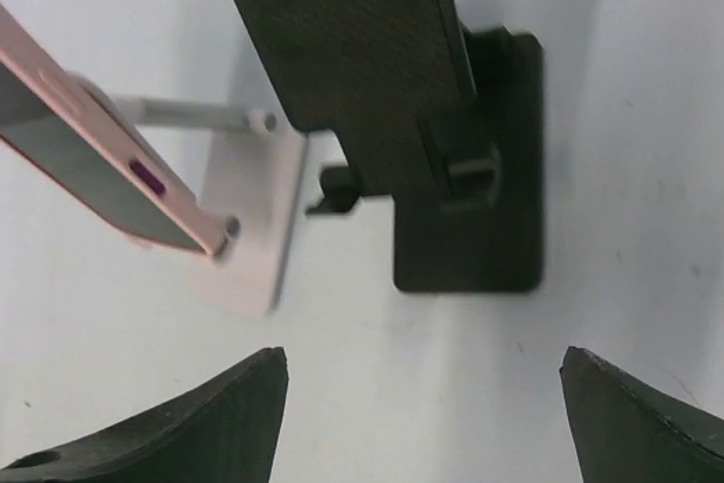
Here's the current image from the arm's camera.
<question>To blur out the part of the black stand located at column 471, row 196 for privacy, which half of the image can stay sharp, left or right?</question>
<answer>Left.</answer>
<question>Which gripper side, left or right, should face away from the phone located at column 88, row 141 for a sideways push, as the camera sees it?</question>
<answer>Right.</answer>
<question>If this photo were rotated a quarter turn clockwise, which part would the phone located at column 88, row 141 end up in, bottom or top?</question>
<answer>Top.</answer>
